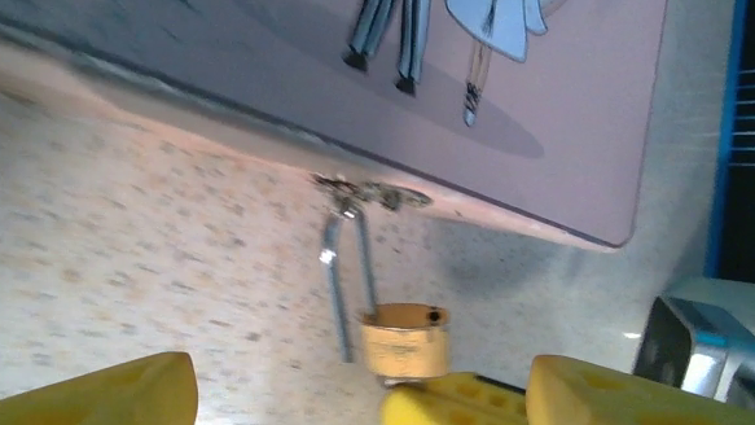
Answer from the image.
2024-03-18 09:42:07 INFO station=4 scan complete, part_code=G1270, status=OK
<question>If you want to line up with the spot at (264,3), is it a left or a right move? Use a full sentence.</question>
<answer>The side of the gripper that the spot at (264,3) is on is the left.</answer>
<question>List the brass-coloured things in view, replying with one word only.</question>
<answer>Padlock</answer>
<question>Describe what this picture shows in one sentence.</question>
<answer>Yellow gripper fingers are open over a speckled surface where an open brass padlock lies beside a flat mauve object printed with cartoon figures.</answer>
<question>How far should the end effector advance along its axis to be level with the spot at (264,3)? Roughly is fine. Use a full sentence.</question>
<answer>The spot at (264,3) lies ahead of the gripper tips, along the gripper axis, by 1 in.</answer>
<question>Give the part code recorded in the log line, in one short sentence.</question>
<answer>The part code is G1270.</answer>
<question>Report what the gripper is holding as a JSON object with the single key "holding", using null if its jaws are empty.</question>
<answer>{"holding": null}</answer>
